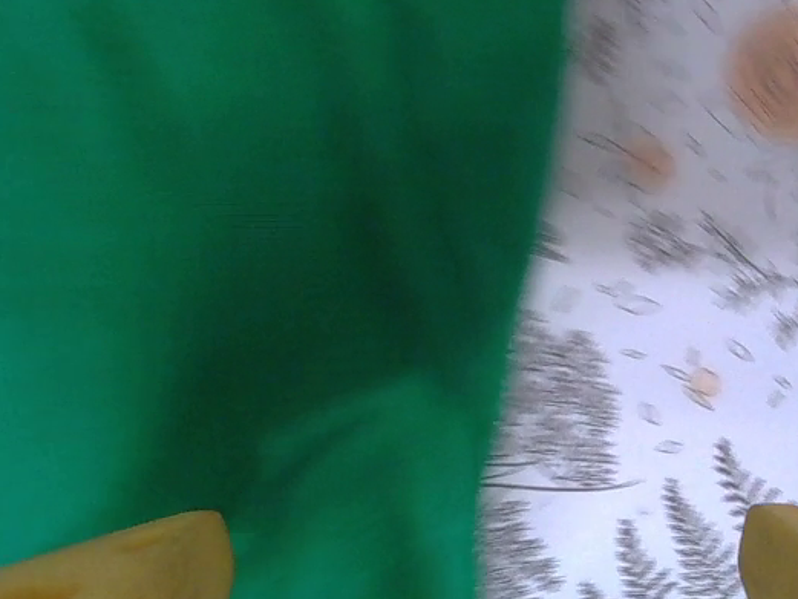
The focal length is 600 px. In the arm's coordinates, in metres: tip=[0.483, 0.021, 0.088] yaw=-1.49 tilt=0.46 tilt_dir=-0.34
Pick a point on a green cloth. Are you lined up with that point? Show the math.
Green cloth: pixel (268, 155)
Spot straight below the gripper: (432, 438)
Offset right in the picture ≈ -0.040 m
Offset up in the picture ≈ 0.072 m
Picture right, in the arm's axes = (cos(yaw), sin(yaw)) = (cos(-1.49), sin(-1.49)) = (0.081, -0.997)
Picture up, in the arm's axes = (-sin(yaw), cos(yaw)) = (0.997, 0.081)
Move = offset right * picture right + offset up * picture up = -0.040 * (0.081, -0.997) + 0.072 * (0.997, 0.081) = (0.069, 0.046) m
Goal = tip + move = (0.483, 0.021) + (0.069, 0.046) = (0.552, 0.067) m
Distance to move = sqrt(0.069^2 + 0.046^2) = 0.083 m
Lined up (within 0.02 m)? 0.083 >= 0.02, so no
